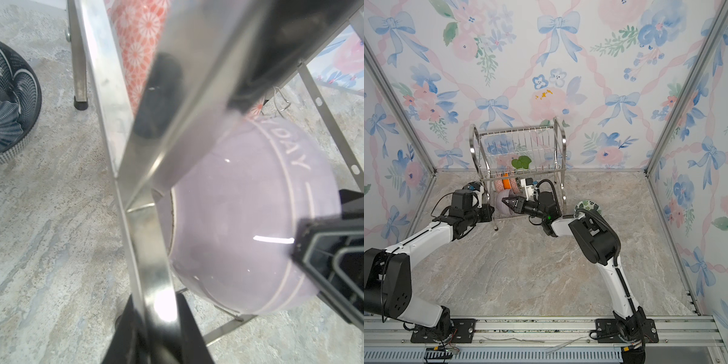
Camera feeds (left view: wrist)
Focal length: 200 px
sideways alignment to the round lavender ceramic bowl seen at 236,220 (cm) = 3.3 to the right
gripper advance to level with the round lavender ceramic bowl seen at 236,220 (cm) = 0.9
